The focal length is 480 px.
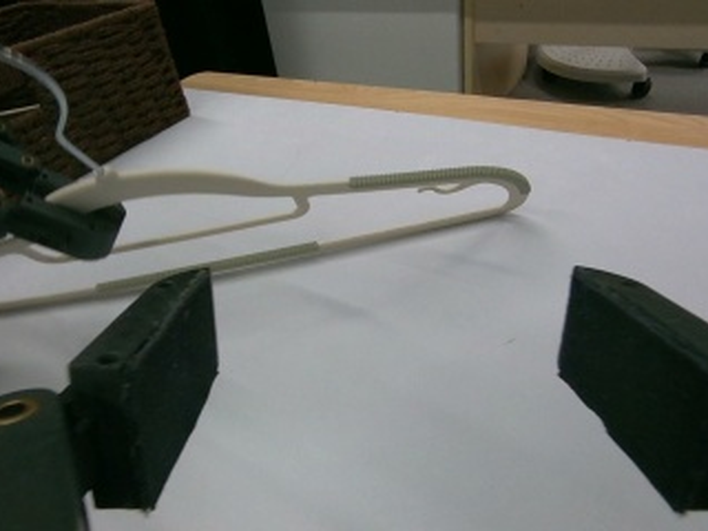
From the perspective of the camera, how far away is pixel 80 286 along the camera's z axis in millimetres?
327

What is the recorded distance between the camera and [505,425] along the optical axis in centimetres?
20.8

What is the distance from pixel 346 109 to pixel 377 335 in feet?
0.982

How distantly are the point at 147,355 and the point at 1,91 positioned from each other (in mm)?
435

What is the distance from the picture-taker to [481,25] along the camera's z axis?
1391 millimetres

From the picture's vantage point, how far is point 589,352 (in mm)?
91

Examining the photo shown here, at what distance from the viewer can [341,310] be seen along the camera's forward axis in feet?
0.901

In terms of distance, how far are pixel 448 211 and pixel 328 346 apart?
133 mm

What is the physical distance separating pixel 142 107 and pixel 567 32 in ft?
3.955

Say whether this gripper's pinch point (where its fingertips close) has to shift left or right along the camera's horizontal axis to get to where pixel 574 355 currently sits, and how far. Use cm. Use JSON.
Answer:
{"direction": "right", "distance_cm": 3.7}

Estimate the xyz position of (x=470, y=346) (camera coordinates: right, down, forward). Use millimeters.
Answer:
(58, 41, 243)

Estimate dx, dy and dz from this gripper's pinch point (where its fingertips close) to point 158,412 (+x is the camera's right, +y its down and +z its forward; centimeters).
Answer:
(-3.6, 1.6, -4.1)

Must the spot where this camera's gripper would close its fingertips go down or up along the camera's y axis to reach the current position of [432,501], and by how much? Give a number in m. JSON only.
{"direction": "down", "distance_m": 0.086}

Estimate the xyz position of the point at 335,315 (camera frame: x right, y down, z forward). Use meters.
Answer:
(-0.011, 0.028, 0.273)

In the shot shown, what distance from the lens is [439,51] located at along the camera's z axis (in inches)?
57.71

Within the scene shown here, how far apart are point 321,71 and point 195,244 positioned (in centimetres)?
156.4

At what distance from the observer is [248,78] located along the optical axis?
641 mm

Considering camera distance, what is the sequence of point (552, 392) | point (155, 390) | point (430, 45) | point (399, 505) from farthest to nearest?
point (430, 45) > point (552, 392) > point (399, 505) > point (155, 390)

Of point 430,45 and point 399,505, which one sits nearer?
point 399,505

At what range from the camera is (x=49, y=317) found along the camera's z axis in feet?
1.012

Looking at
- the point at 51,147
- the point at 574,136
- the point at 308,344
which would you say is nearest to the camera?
the point at 308,344

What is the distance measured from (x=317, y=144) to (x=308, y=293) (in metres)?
0.192

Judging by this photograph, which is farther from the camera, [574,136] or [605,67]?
[605,67]

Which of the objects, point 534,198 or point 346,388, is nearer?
point 346,388

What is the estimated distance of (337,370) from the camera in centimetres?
24.4

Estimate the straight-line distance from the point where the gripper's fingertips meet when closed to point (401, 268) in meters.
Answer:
0.183

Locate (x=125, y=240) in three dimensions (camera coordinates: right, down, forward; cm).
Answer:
(-17.5, -1.9, 36.4)
